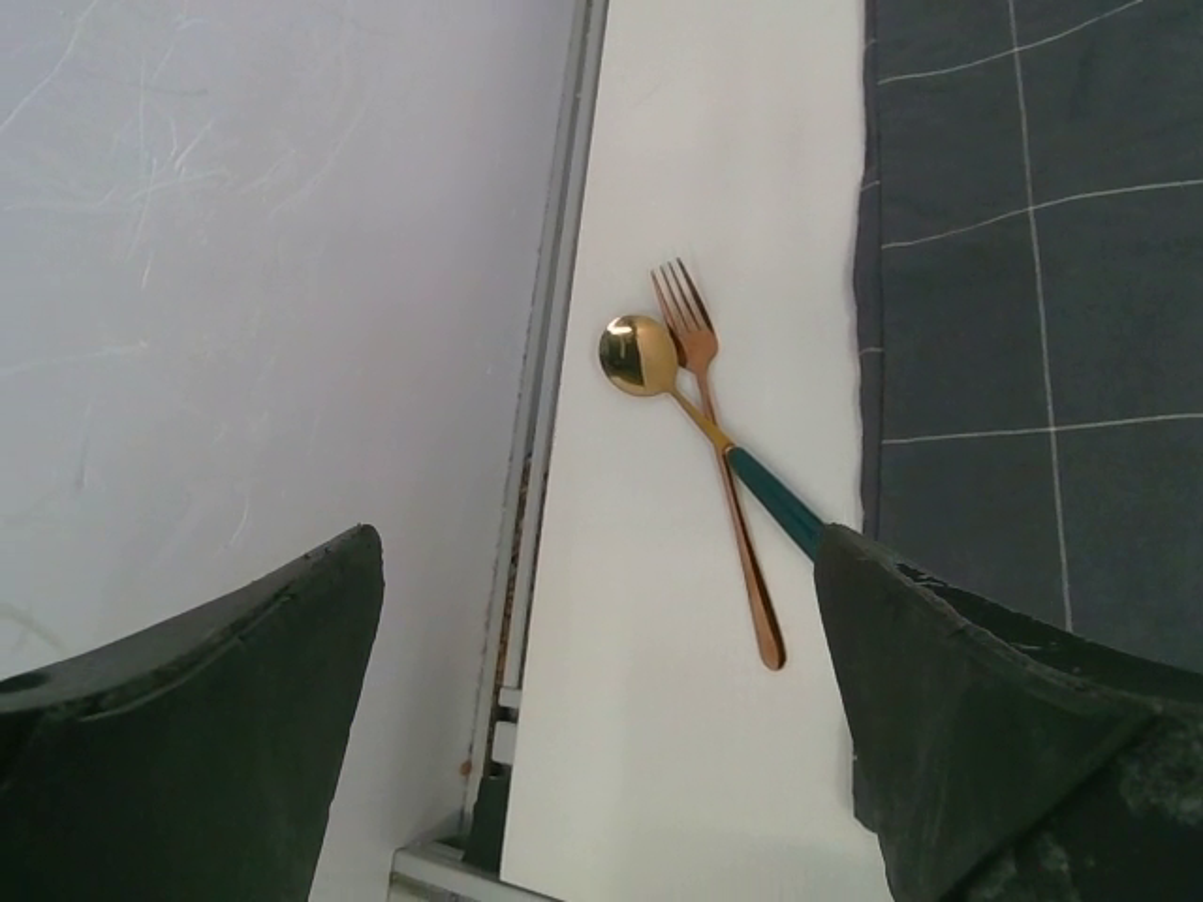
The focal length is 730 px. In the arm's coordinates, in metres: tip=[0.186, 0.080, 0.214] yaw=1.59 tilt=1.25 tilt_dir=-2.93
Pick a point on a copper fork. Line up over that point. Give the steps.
Copper fork: at (683, 309)
Spot straight below the gripper: (841, 623)
Gap right in the picture ≈ -0.065 m
Gap up in the picture ≈ 0.171 m
Picture right, in the arm's axes = (cos(yaw), sin(yaw)) = (cos(1.59), sin(1.59)) = (-0.019, 1.000)
Picture up, in the arm's axes = (-sin(yaw), cos(yaw)) = (-1.000, -0.019)
Move = gap right × picture right + gap up × picture up = -0.065 × (-0.019, 1.000) + 0.171 × (-1.000, -0.019) = (-0.170, -0.068) m
New position = tip + move = (0.186, 0.080) + (-0.170, -0.068) = (0.016, 0.012) m
Length of the move = √((-0.170)² + (-0.068)²) = 0.183 m
Lined up before moving (within 0.02 m)? 0.183 ≥ 0.02, so no
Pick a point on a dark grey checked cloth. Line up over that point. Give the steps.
Dark grey checked cloth: at (1029, 248)
Spot straight below the gripper: (841, 623)
Gap right in the picture ≈ 0.099 m
Gap up in the picture ≈ 0.151 m
Picture right, in the arm's axes = (cos(yaw), sin(yaw)) = (cos(1.59), sin(1.59)) = (-0.019, 1.000)
Picture up, in the arm's axes = (-sin(yaw), cos(yaw)) = (-1.000, -0.019)
Move = gap right × picture right + gap up × picture up = 0.099 × (-0.019, 1.000) + 0.151 × (-1.000, -0.019) = (-0.153, 0.096) m
New position = tip + move = (0.186, 0.080) + (-0.153, 0.096) = (0.033, 0.176) m
Length of the move = √((-0.153)² + 0.096²) = 0.181 m
Lined up before moving (within 0.02 m)? 0.181 ≥ 0.02, so no
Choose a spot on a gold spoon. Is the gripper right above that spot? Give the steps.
Gold spoon: at (636, 348)
Spot straight below the gripper: (841, 623)
Gap right in the picture ≈ -0.083 m
Gap up in the picture ≈ 0.144 m
Picture right, in the arm's axes = (cos(yaw), sin(yaw)) = (cos(1.59), sin(1.59)) = (-0.019, 1.000)
Picture up, in the arm's axes = (-sin(yaw), cos(yaw)) = (-1.000, -0.019)
Move = gap right × picture right + gap up × picture up = -0.083 × (-0.019, 1.000) + 0.144 × (-1.000, -0.019) = (-0.142, -0.086) m
New position = tip + move = (0.186, 0.080) + (-0.142, -0.086) = (0.044, -0.006) m
Length of the move = √((-0.142)² + (-0.086)²) = 0.166 m
Lined up (within 0.02 m)? 0.166 ≥ 0.02, so no
